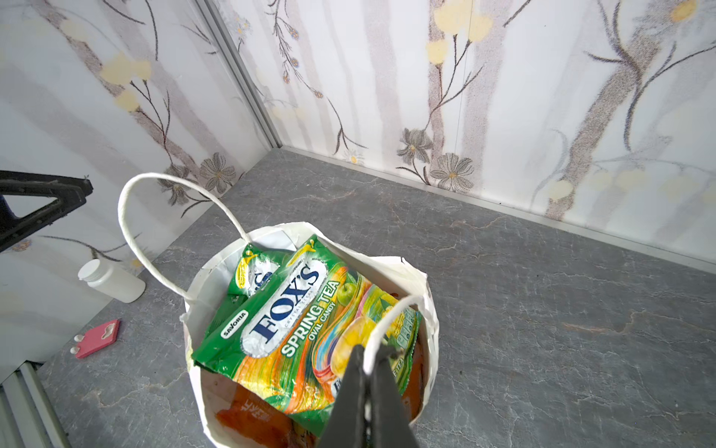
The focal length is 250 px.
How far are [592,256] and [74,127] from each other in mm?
991

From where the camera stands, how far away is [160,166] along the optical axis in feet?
2.042

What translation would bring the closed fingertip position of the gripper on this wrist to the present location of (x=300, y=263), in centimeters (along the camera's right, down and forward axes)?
(-5.7, -1.2, 12.4)

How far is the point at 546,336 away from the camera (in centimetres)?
38.8

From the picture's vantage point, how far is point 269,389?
0.154 m

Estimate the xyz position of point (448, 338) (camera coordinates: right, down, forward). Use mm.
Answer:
(130, 187, 409)

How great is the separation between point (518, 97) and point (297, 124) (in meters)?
0.577

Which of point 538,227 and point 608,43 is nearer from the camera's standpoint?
point 608,43

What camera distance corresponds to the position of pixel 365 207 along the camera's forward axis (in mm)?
610

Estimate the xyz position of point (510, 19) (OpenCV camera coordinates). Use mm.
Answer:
(204, -263, 363)

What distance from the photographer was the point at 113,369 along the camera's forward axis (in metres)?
0.477

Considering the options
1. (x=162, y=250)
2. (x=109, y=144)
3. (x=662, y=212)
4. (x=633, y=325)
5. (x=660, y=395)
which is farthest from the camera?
(x=162, y=250)

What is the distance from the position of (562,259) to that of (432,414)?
33.4 centimetres

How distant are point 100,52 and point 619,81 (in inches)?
34.80

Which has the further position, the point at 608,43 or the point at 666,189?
the point at 666,189

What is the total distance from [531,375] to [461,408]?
11.0 cm

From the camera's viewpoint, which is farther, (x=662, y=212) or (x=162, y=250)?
(x=162, y=250)

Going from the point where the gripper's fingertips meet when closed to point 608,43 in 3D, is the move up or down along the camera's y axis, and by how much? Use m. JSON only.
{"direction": "up", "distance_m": 0.260}

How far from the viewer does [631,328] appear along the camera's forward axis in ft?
1.231

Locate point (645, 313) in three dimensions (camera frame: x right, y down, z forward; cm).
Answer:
(42.1, 14.1, 38.3)

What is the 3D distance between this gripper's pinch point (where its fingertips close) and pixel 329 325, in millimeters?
103

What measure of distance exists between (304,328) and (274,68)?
66.6cm

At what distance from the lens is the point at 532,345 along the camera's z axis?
38.4 cm

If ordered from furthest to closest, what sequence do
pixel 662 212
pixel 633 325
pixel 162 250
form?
pixel 162 250
pixel 662 212
pixel 633 325

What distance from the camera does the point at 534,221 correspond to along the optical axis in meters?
0.512

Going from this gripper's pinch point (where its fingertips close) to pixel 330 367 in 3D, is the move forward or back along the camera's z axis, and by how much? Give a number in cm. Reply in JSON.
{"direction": "forward", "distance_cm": 8.4}

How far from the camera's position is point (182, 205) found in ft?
2.268
